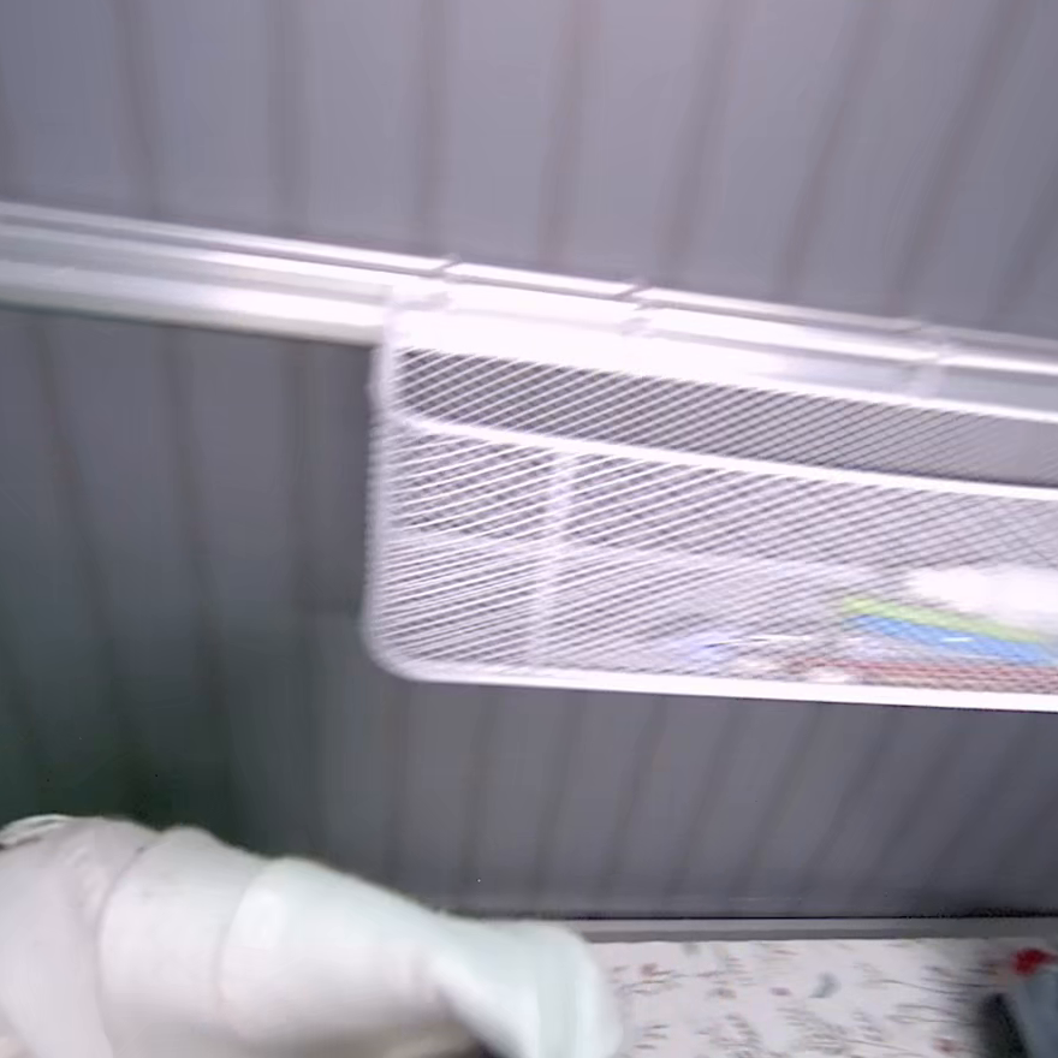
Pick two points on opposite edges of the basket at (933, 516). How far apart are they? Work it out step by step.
Actual size ≈ 16.3 cm
Edge pixels: (846, 701), (866, 333)
Size in the image = √((866 - 846)² + (701 - 333)²) = 369 px
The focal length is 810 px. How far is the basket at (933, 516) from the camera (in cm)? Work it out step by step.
Depth = focal length · actual size / size in the image = 810 · 16.3 / 369 = 35.8 cm
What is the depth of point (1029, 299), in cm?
39.6
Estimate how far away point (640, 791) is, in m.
0.586
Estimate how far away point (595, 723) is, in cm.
54.2
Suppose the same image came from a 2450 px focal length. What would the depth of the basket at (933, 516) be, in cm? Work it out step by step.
Depth = focal length · actual size / size in the image = 2450 · 16.3 / 369 = 108.2 cm
